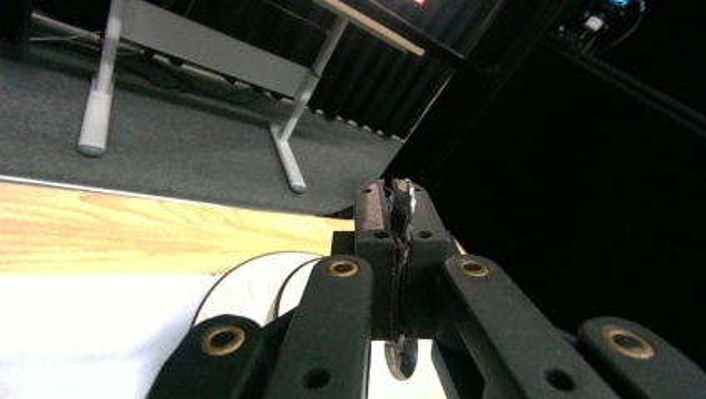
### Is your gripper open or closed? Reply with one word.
Closed

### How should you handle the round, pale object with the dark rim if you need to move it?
Grip it gently by the rim and keep it level as you lift it.

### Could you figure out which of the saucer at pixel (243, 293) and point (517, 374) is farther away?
The saucer at pixel (243, 293)

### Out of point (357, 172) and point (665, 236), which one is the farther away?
Point (357, 172)

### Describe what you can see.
My black gripper is in front of a round, pale, plate-like object with a dark rim on a light wooden surface, with a white area to the left and table legs on a grey carpet in the background.

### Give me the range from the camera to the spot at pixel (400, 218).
0.092 meters

